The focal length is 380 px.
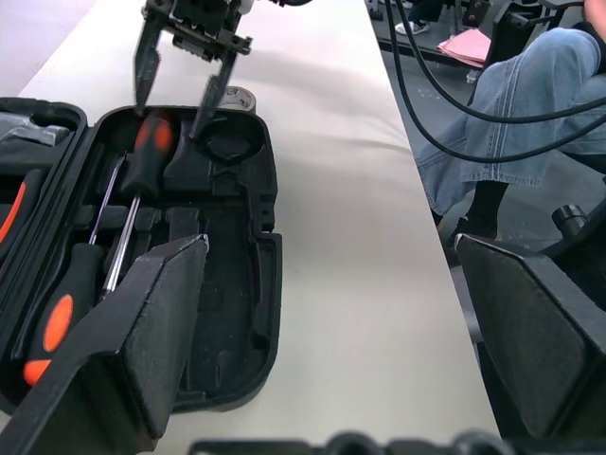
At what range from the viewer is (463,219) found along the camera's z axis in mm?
1014

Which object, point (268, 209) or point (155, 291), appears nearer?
point (155, 291)

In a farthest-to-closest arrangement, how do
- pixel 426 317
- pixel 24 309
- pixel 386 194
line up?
pixel 386 194
pixel 426 317
pixel 24 309

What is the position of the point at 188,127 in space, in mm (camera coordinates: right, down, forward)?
(-95, -85, 315)

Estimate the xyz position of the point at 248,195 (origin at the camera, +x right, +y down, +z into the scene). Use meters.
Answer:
(-0.039, -0.024, 0.273)

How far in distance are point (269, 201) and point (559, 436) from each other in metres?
0.225

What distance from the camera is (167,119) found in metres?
0.315

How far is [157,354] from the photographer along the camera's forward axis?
69 mm

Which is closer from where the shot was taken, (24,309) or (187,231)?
(24,309)

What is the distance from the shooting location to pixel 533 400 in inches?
2.78

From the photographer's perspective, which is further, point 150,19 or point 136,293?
point 150,19

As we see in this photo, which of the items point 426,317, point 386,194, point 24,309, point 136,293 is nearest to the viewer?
point 136,293

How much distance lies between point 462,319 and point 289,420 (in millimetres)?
132

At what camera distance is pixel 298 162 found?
1.079 feet

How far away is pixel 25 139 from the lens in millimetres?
282

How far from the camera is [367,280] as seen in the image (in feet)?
0.852

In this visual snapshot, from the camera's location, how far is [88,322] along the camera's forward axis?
6.2 centimetres

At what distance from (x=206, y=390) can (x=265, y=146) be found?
19.5cm

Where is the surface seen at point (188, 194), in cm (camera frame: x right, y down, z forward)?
(-8.3, -2.5, 27.7)

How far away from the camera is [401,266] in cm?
27.1

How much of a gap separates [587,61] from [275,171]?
36.46 inches

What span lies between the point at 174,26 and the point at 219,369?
232 millimetres

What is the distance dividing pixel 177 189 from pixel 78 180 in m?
0.066
